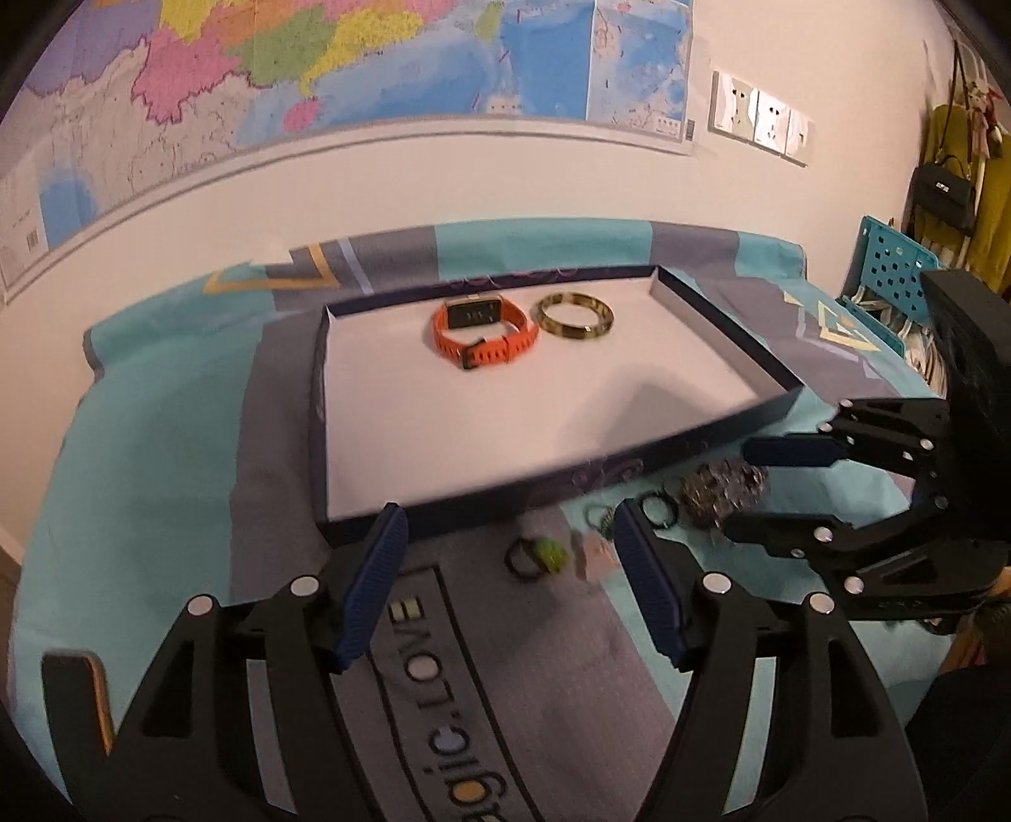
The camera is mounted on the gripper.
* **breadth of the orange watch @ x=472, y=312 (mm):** 69
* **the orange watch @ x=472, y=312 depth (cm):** 28
